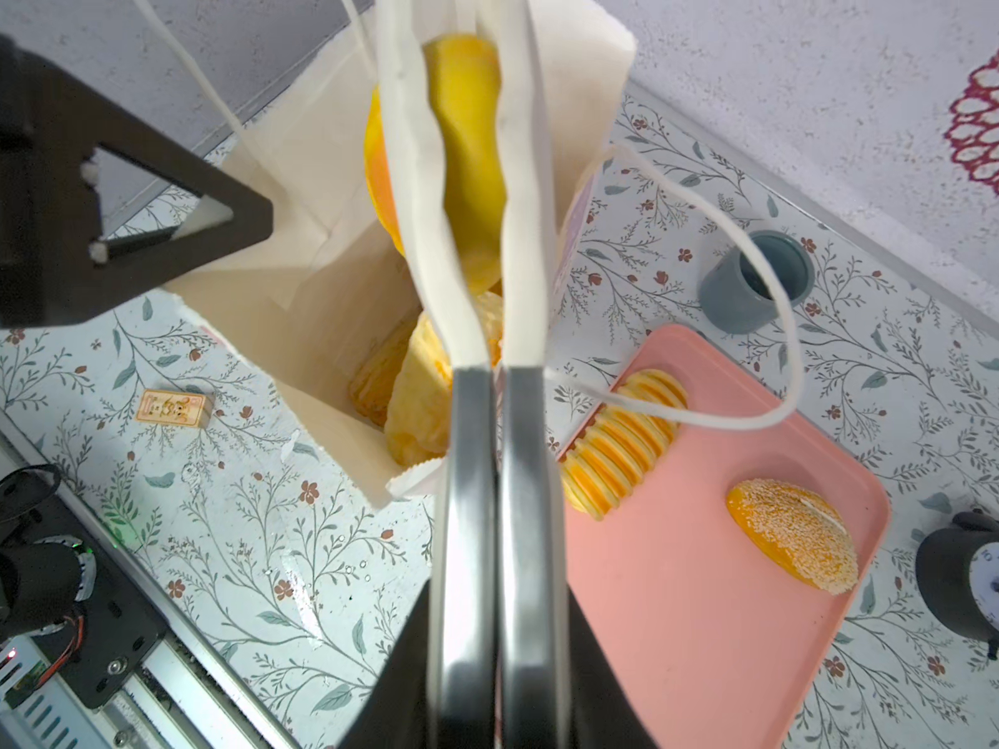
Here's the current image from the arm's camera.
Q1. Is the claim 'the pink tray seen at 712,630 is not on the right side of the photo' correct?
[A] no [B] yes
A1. [A] no

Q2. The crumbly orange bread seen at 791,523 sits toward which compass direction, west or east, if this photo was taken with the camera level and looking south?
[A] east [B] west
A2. [B] west

